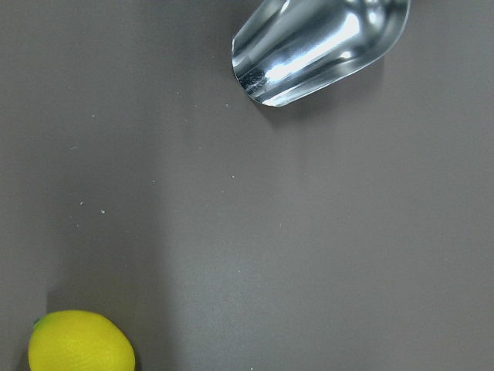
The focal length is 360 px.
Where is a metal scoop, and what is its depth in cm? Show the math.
Position in the image: (296, 46)
Edge pixels: (231, 53), (385, 53)
Size in pixels = 385 - 231 = 154 px
True size ≈ 12.6 cm
Depth = focal length * true size / size in pixels = 360 * 12.6 / 154 = 29.5 cm
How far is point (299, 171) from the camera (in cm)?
32.8
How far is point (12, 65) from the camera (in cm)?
30.2
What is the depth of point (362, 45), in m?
0.29
